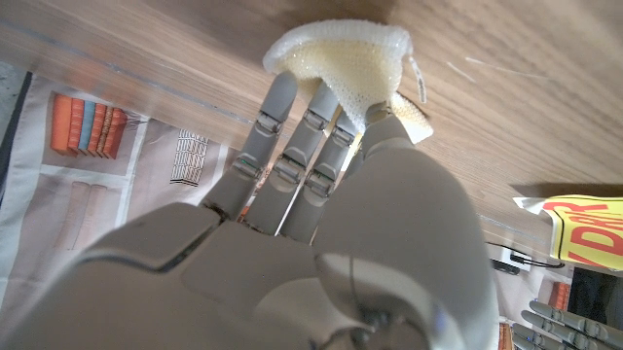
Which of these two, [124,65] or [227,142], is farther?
[227,142]

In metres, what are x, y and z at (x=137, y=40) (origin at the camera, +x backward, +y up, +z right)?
(-0.166, 0.101, -0.136)

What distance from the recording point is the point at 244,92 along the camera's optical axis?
185 millimetres

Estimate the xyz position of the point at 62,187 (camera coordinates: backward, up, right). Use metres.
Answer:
(-0.435, -0.008, -0.508)

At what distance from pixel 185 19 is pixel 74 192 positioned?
529 millimetres

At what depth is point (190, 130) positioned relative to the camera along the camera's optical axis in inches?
17.04

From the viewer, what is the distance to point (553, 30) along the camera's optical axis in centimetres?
6.9

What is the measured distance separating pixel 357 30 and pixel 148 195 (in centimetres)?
54.9

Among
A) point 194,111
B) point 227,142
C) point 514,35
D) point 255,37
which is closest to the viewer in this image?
point 514,35

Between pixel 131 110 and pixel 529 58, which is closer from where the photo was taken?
pixel 529 58

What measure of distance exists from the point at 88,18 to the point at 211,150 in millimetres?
353

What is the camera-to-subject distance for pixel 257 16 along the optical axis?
0.104 meters

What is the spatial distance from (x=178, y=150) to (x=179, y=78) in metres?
0.334

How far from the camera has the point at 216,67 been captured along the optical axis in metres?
0.163

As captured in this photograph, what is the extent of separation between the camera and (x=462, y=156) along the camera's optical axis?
159 mm

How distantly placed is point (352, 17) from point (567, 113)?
0.335 feet

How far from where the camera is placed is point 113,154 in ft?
1.498

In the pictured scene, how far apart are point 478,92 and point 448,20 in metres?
0.041

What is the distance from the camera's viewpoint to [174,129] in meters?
0.483

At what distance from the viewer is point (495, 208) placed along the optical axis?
238 millimetres

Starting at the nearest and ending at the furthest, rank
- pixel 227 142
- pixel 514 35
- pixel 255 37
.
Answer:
1. pixel 514 35
2. pixel 255 37
3. pixel 227 142

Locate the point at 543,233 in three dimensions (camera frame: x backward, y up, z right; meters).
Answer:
(-0.263, -0.058, 0.278)

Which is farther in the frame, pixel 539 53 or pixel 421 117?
pixel 421 117
